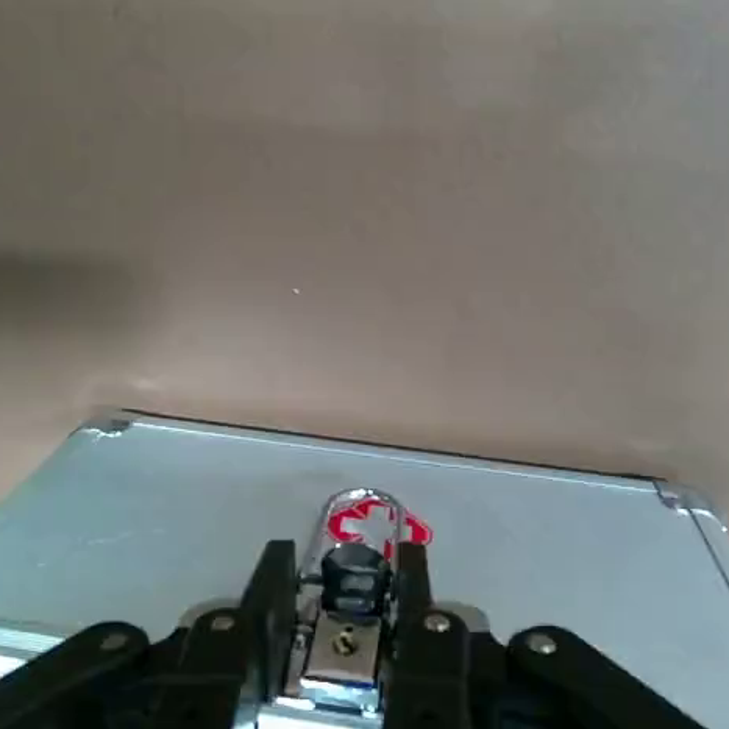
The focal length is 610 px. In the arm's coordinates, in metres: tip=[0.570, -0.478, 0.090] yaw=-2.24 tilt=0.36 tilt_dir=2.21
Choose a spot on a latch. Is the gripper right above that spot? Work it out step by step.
Latch: pixel (348, 576)
Spot straight below the gripper: (348, 574)
Offset right in the image ≈ 0.002 m
Offset up in the image ≈ 0.009 m
Image right, in the arm's axes = (cos(yaw), sin(yaw)) = (cos(-2.24), sin(-2.24)) = (-0.620, -0.784)
Image up, in the arm's axes = (-sin(yaw), cos(yaw)) = (0.784, -0.620)
Move = offset right × image right + offset up × image up = 0.002 × (-0.620, -0.784) + 0.009 × (0.784, -0.620) = (0.006, -0.007) m
New position = tip + move = (0.570, -0.478) + (0.006, -0.007) = (0.576, -0.485) m
Distance to move = √(0.006² + (-0.007)²) = 0.009 m
Lined up (within 0.02 m)? 0.009 < 0.02, so yes
